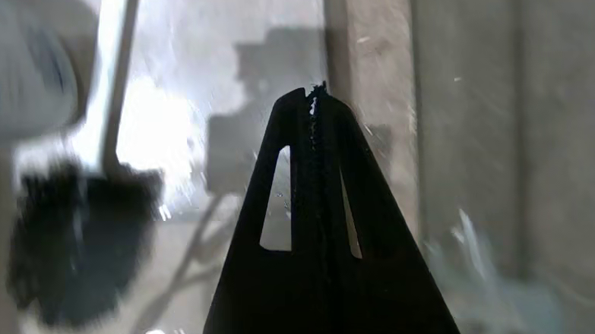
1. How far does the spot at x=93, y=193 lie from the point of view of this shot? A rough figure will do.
13 in.
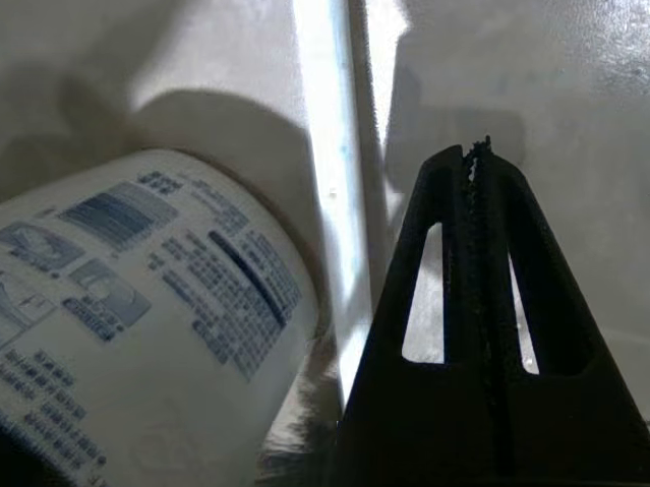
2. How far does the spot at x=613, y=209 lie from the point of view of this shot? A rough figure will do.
9 in.
